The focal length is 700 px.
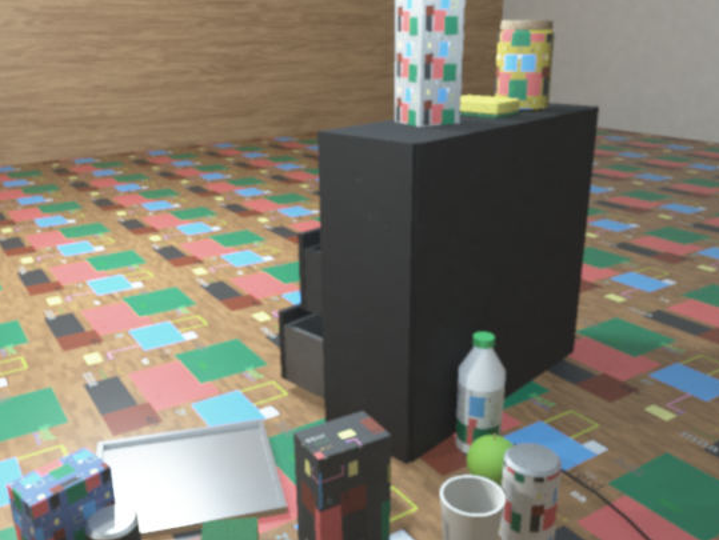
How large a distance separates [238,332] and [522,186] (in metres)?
0.686

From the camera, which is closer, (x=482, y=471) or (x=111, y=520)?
(x=111, y=520)

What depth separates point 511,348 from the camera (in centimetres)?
118.2

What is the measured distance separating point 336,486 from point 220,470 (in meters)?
0.301

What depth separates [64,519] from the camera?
705mm

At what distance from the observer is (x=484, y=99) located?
1.122 meters

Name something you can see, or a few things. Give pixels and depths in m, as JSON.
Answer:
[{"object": "tray", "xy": [195, 476], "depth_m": 0.996}, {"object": "can", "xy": [530, 499], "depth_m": 0.820}, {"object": "box", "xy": [343, 496], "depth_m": 0.781}, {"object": "jar", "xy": [524, 63], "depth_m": 1.135}]

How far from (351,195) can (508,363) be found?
43.0 centimetres

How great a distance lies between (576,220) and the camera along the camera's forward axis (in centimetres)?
125.6

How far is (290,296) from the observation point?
1.660m

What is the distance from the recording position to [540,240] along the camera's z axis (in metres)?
1.172

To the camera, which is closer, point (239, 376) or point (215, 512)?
point (215, 512)

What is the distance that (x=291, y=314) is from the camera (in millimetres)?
1205

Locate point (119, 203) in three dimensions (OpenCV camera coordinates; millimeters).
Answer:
(-882, -245, 2546)

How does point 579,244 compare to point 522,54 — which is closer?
point 522,54

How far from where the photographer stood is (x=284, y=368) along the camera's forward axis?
4.018ft

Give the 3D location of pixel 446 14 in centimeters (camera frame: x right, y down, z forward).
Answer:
(12.1, -35.8, 97.7)

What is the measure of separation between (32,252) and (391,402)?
4.632 feet
